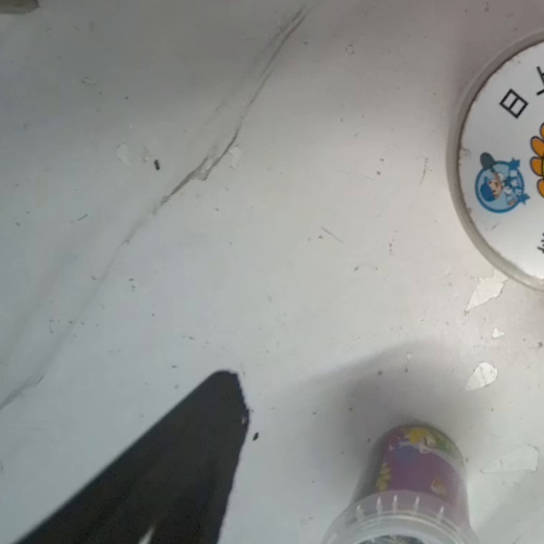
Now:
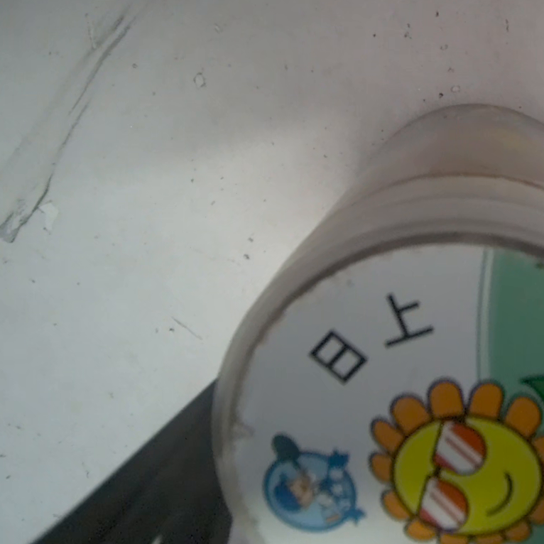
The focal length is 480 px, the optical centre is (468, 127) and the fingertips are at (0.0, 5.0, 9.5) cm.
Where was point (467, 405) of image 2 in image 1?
out of view
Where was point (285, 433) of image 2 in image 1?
[487, 151]
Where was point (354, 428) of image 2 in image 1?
[522, 144]
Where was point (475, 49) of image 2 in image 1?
[530, 15]
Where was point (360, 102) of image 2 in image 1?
[457, 55]
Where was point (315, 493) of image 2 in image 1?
[502, 186]
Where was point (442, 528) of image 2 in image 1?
out of view
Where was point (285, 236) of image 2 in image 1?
[406, 153]
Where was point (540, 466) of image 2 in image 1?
out of view
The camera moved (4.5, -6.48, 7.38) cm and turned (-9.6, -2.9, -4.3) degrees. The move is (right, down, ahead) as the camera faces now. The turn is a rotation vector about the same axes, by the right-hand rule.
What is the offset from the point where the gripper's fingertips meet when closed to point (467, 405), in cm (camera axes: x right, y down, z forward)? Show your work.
In image 1: out of view, so can't triangulate
Estimated depth ≈ 7.4 cm
Right of the camera ≈ 0.0 cm
Down from the camera ≈ 4.0 cm
From the fingertips = (right, down, depth) − fingertips = (0.0, 4.0, 7.4) − (0.0, 5.0, 9.5) = (0.0, -1.0, -2.1) cm
Would the fingertips close on that exact spot? no
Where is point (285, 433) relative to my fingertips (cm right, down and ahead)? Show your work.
In image 1: (487, 151)
Lens distortion: small
Corrected for the turn = (487, 151) rotated by (9.6, 2.9, 4.3) degrees = (513, 73)
Disparity in y = 73 − 433 = -360 px
Pixels from centre = 73 − 127 = -54 px
Depth = (focal length × move down − pixels from centre × move ahead) ÷ disparity = (480 × (-6.48) − (-54) × 7.38) ÷ (-360) = (-3110.4 − (-398.52)) ÷ (-360) = -2711.88 ÷ (-360) = 7.5 cm
Right of the camera ≈ -2.9 cm
Down from the camera ≈ 4.5 cm
From the fingertips = (right, down, depth) − fingertips = (-2.9, 4.5, 7.5) − (0.0, 5.0, 9.5) = (-2.9, -0.5, -2.0) cm
Would the fingertips close on that exact spot? maybe
